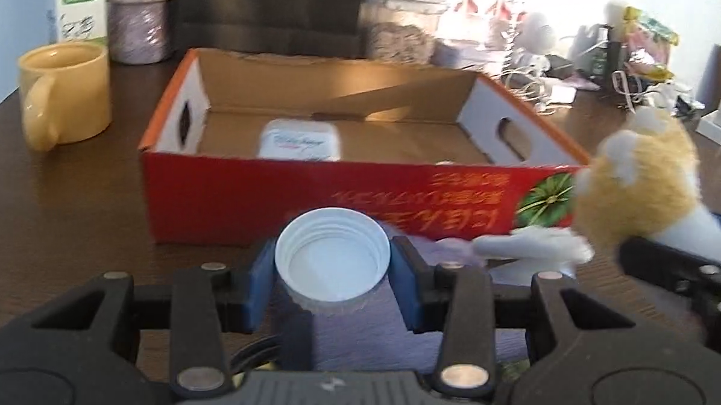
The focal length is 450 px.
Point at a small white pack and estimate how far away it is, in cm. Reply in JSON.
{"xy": [299, 141], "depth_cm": 34.4}
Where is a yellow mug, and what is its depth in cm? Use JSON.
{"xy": [62, 95], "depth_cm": 35.5}
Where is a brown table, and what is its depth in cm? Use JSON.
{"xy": [35, 216], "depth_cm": 28.1}
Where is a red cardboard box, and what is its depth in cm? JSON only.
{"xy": [240, 198], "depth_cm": 27.0}
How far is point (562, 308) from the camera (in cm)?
7.8
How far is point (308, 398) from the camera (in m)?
0.056
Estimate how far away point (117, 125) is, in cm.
43.0
